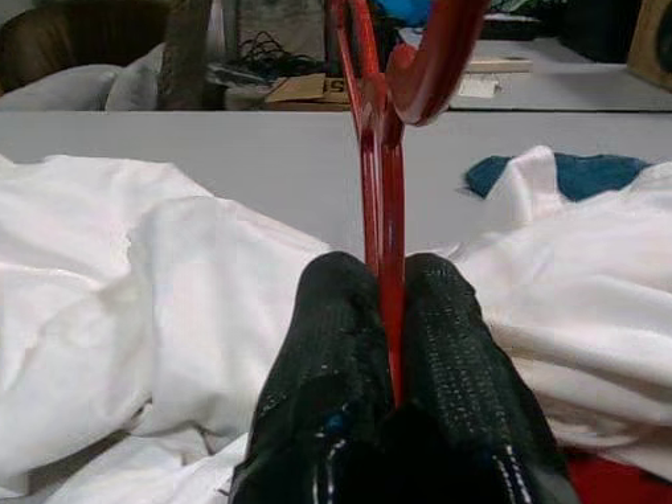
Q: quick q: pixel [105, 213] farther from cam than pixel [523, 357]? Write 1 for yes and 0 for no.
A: 1
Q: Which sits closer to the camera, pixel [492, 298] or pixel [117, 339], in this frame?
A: Pixel [492, 298] is nearer the lens.
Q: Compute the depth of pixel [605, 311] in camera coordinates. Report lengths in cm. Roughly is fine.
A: 16 cm or so.
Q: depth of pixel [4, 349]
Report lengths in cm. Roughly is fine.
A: Looks like 24 cm.
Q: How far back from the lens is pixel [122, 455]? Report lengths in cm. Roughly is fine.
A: Roughly 20 cm.
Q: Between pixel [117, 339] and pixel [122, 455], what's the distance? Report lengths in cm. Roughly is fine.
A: Around 6 cm, point to point.
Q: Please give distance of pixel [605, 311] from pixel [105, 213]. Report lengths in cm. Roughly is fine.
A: That's roughly 29 cm.
